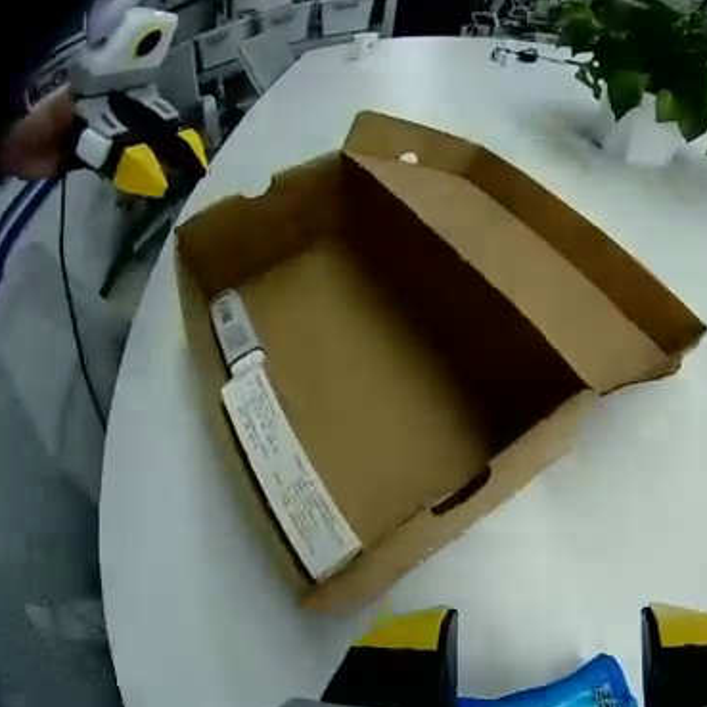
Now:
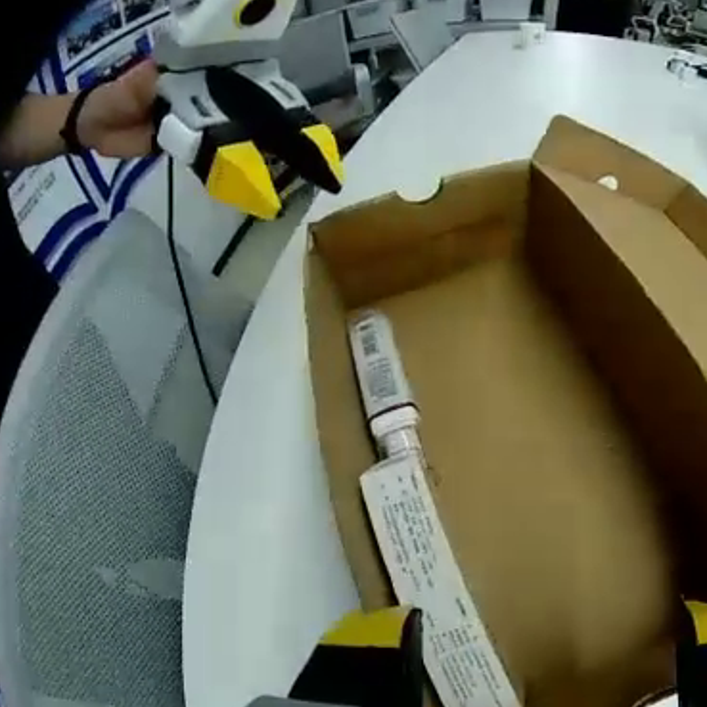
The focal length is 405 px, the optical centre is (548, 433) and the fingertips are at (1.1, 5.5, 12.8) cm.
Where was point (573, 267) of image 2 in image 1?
[379, 223]
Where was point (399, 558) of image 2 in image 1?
[251, 437]
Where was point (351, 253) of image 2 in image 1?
[209, 247]
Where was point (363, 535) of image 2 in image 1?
[223, 422]
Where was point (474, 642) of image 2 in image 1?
[310, 487]
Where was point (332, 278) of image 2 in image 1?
[195, 272]
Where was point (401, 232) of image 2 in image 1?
[245, 224]
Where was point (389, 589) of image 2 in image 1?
[245, 461]
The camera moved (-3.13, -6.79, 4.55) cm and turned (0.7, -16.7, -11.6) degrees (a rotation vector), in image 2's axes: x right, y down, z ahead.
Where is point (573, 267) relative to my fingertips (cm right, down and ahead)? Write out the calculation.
Same point in image 1: (379, 223)
Lens distortion: too large to triangulate
Estimated depth ≈ 23.4 cm
Right of the camera ≈ 1.6 cm
Down from the camera ≈ -10.2 cm
Offset = (right, down, depth) − fingertips = (1.6, -10.2, 23.4) − (1.1, 5.5, 12.8) = (0.5, -15.7, 10.6) cm
If I closed now, would that point be between the fingertips? no
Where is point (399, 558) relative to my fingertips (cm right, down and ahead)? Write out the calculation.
Same point in image 1: (251, 437)
Lens distortion: too large to triangulate
Estimated depth ≈ 14.4 cm
Right of the camera ≈ -5.8 cm
Down from the camera ≈ 4.9 cm
Offset = (right, down, depth) − fingertips = (-5.8, 4.9, 14.4) − (1.1, 5.5, 12.8) = (-6.9, -0.6, 1.6) cm
If I closed now, would that point be between the fingertips? no
